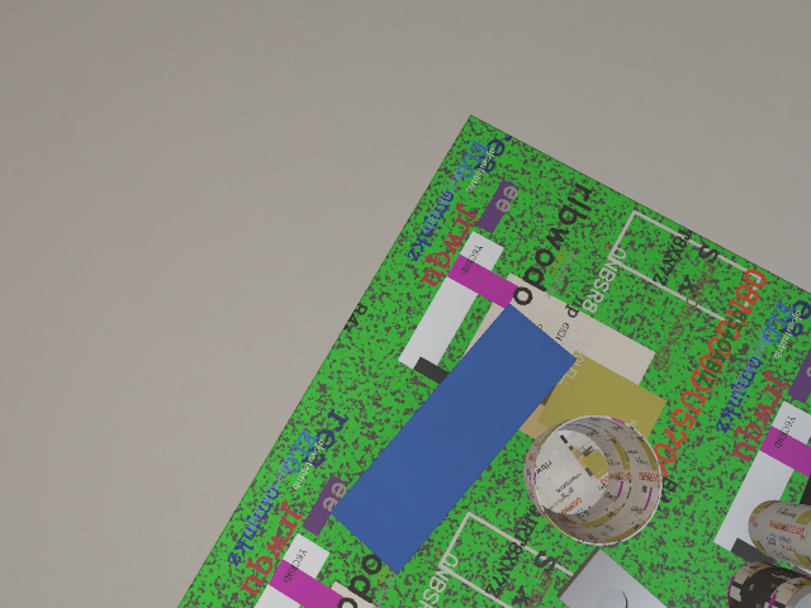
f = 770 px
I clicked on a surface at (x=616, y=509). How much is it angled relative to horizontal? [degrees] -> around 86°
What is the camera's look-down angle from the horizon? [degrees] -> around 80°
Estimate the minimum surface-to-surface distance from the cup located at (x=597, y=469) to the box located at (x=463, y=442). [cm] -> around 1.7 centimeters
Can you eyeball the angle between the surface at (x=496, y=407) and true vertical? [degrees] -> around 90°
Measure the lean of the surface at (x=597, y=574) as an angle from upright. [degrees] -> around 90°
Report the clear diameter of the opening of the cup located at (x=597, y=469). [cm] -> around 9.7 centimeters
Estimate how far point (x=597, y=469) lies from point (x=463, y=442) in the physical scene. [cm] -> around 13.9 centimeters
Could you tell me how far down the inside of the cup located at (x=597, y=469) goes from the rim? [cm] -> around 14.1 centimeters
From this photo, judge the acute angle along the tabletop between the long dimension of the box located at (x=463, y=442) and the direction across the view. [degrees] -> around 49°
